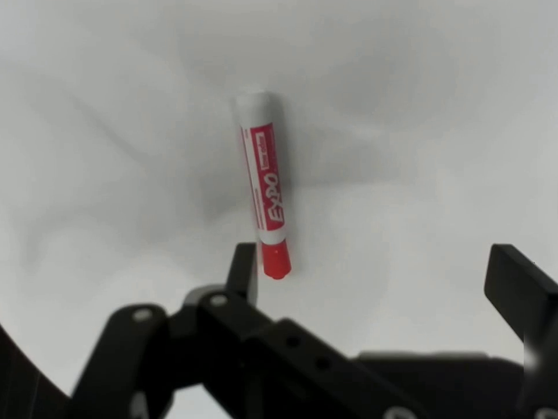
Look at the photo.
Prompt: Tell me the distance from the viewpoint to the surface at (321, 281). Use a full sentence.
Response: In camera coordinates, the surface at (321, 281) has a depth of 31.1 cm.

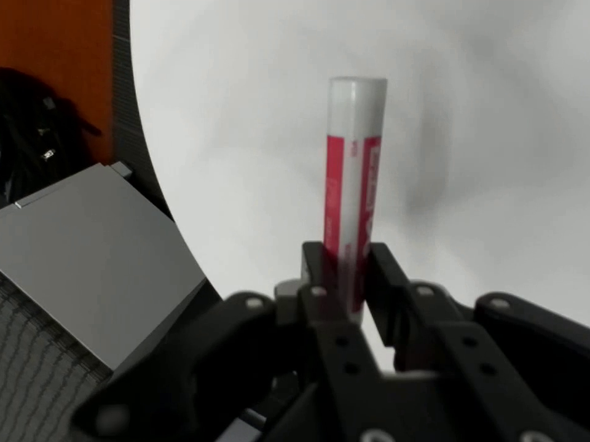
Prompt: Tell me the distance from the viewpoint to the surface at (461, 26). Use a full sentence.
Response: In camera coordinates, the surface at (461, 26) has a depth of 27.3 cm.

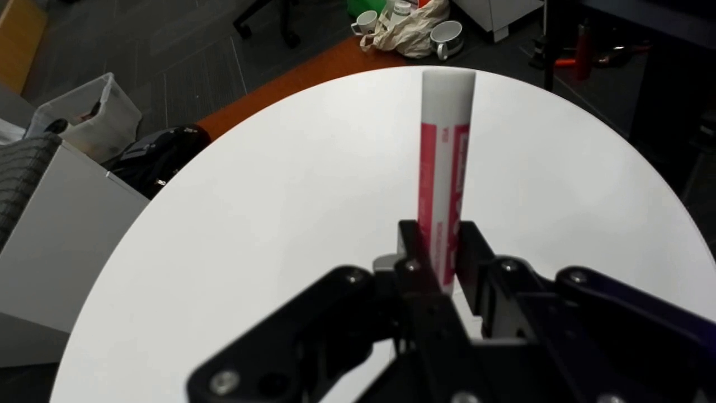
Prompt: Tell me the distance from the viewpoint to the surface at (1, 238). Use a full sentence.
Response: In camera coordinates, the surface at (1, 238) has a depth of 92.4 cm.

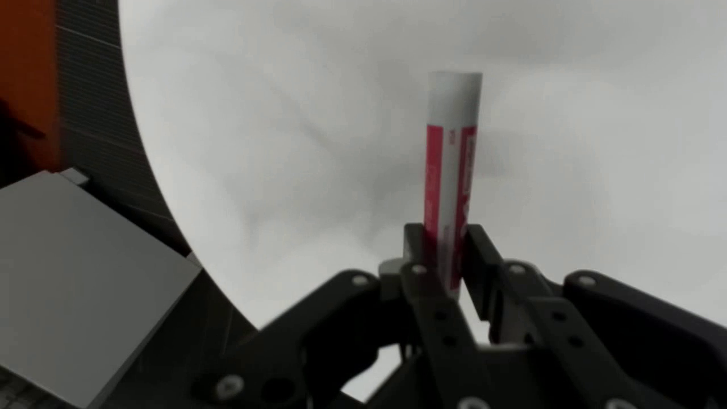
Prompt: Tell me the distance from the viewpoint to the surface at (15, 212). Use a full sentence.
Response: In camera coordinates, the surface at (15, 212) has a depth of 89.5 cm.

